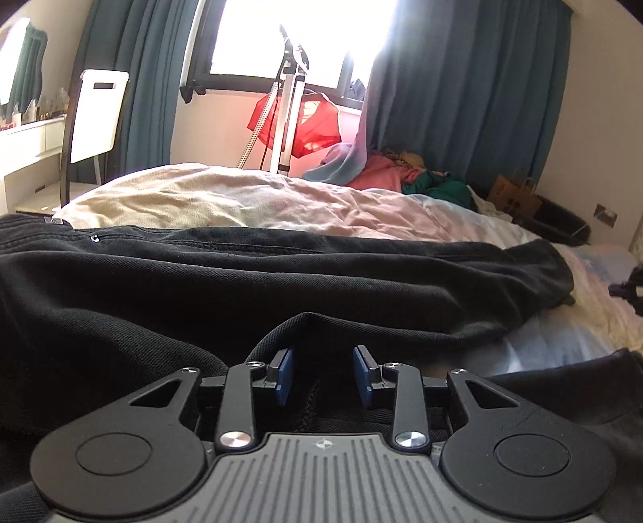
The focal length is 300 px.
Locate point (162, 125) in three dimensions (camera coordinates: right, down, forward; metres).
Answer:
(-0.862, -0.829, 1.287)

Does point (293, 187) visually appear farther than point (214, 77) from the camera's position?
No

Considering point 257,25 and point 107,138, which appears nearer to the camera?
point 107,138

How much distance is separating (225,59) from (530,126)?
78.44 inches

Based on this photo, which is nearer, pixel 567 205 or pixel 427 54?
pixel 427 54

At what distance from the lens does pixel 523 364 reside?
255 millimetres

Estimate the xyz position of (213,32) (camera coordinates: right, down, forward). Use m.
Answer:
(-0.641, -1.439, 1.209)

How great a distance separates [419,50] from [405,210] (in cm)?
135.8

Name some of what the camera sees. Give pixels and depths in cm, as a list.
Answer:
- bed (281,201): 45.3 cm

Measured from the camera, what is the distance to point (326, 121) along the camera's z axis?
1182 mm

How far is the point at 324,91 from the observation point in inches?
58.98

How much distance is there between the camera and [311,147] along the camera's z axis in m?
1.24

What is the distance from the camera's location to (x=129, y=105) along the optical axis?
116.9cm

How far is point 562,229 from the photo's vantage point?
1.38m

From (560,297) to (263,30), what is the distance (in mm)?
1869

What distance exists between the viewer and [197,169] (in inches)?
17.67

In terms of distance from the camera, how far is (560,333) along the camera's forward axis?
324 mm

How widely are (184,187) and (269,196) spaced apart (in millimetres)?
134
